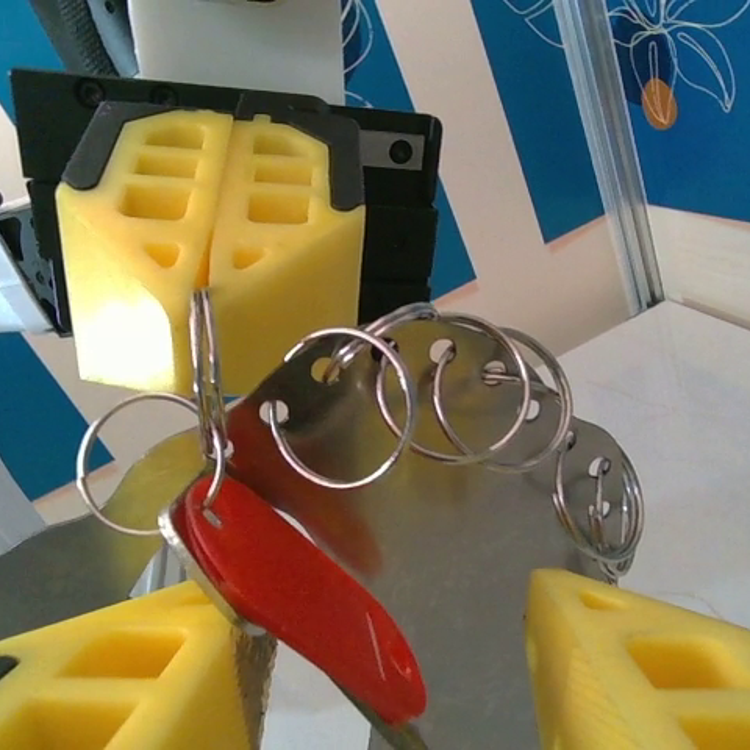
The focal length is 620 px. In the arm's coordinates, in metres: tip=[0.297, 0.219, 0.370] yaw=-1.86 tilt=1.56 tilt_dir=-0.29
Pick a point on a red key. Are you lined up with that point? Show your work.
Red key: at (307, 591)
Spot straight below the gripper: below the picture
Error right in the picture ≈ -0.007 m
Error up in the picture ≈ -0.011 m, after correcting for the viewing angle (in raw pixels, the point is above the landing spot)
Picture right, in the arm's axes = (cos(yaw), sin(yaw)) = (cos(-1.86), sin(-1.86)) = (-0.285, -0.958)
Picture up, in the arm's axes = (-sin(yaw), cos(yaw)) = (0.958, -0.285)
Move = error right × picture right + error up × picture up = -0.007 × (-0.285, -0.958) + (-0.011) × (0.958, -0.285) = (-0.009, 0.010) m
Target = tip + move = (0.297, 0.219) + (-0.009, 0.010) = (0.288, 0.229) m
Distance to move = √((-0.009)² + 0.010²) = 0.013 m
Lined up (within 0.02 m)? 0.013 < 0.02, so yes
